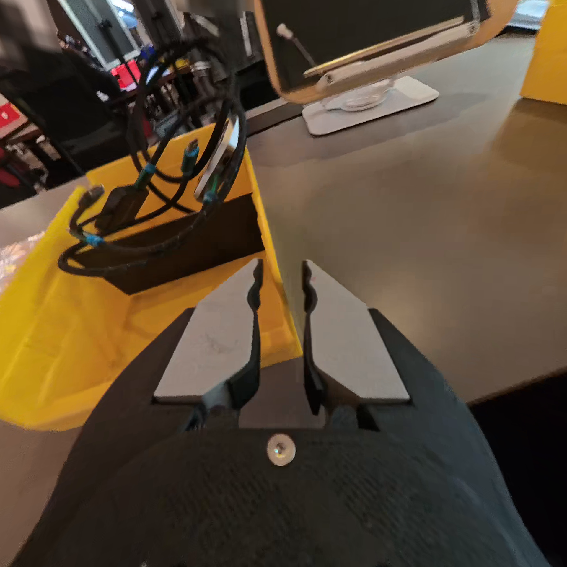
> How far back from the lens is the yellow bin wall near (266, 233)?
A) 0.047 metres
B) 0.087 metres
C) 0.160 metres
C
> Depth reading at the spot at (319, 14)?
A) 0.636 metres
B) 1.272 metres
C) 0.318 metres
C
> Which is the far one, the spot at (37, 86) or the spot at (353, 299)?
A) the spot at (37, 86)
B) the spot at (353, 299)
A
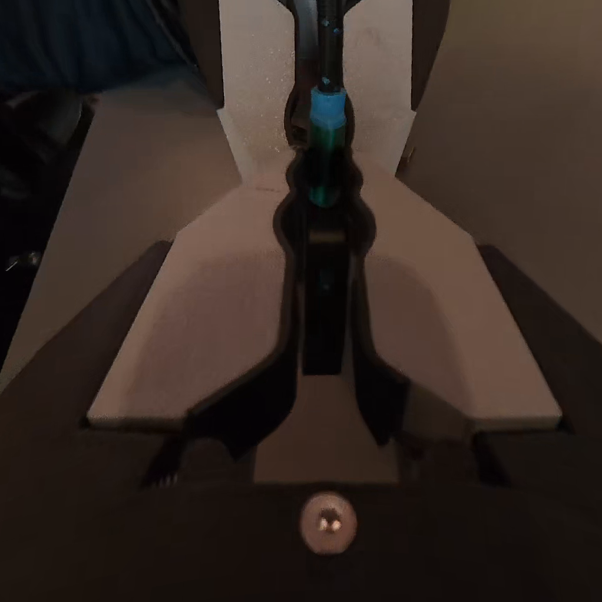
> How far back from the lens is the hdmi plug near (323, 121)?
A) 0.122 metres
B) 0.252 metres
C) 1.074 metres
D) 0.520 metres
A
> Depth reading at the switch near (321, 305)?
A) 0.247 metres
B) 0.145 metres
B
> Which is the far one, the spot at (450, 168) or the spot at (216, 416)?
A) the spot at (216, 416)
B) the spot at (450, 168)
B
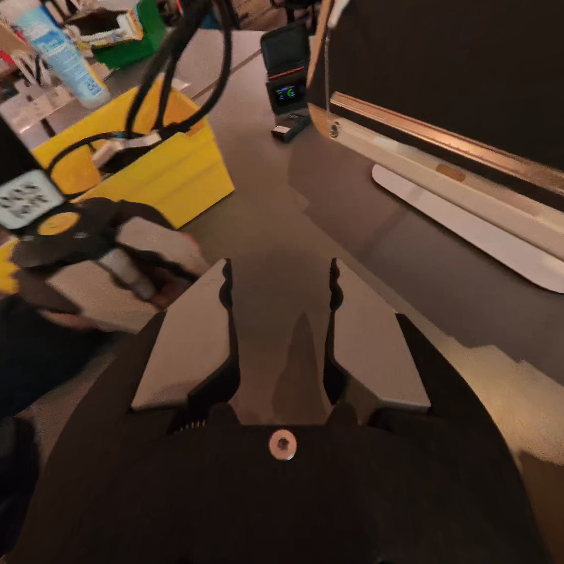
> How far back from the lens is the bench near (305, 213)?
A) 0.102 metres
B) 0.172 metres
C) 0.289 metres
C
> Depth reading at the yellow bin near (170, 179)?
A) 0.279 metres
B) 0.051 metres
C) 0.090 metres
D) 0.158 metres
A
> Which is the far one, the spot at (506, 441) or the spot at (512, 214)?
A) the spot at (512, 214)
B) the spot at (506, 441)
B
